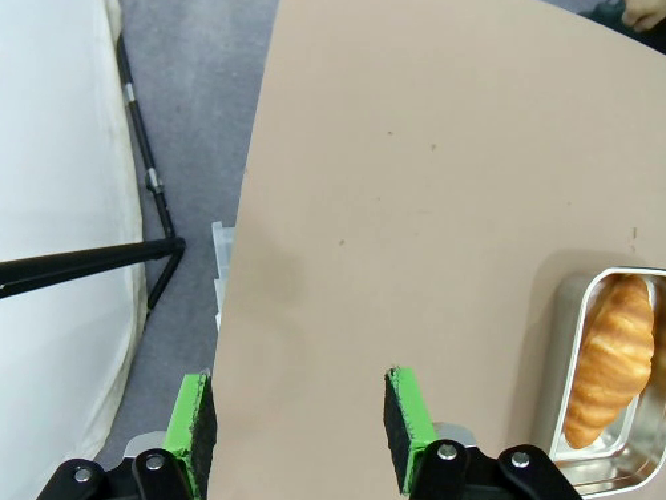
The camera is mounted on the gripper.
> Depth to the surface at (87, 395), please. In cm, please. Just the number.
109.5
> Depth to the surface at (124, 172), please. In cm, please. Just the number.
120.4
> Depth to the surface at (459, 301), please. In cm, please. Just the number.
34.5
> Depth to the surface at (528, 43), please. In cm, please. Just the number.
33.4
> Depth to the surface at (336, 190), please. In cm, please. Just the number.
33.6
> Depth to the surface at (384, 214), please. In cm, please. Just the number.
33.9
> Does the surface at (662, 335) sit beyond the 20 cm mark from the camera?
yes
